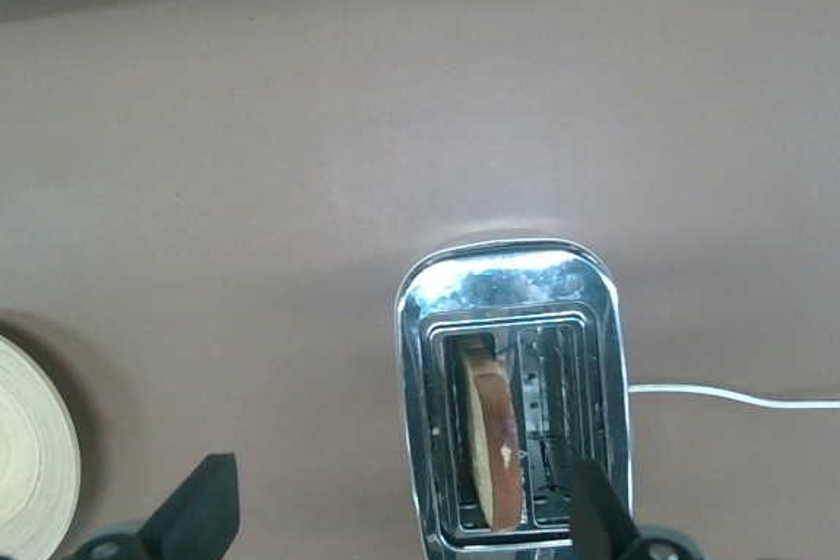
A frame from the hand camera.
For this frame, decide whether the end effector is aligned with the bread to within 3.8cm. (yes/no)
no

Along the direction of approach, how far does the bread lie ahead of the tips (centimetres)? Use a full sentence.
Ignoring sideways offset, the bread is ahead of the fingertips along the tool axis by 16.7cm.

